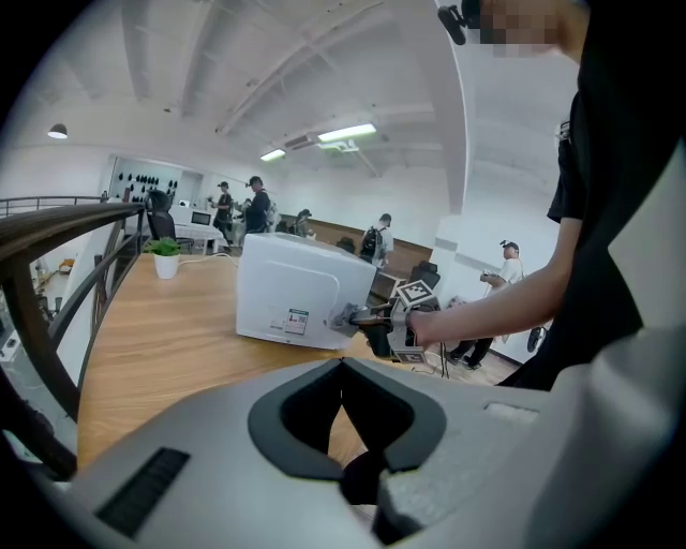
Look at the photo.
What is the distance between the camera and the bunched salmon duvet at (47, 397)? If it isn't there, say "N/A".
N/A
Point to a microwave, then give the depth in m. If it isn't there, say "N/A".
(289, 294), 0.35m
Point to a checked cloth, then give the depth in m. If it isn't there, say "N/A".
N/A
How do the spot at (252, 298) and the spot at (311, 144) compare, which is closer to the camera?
The spot at (252, 298).
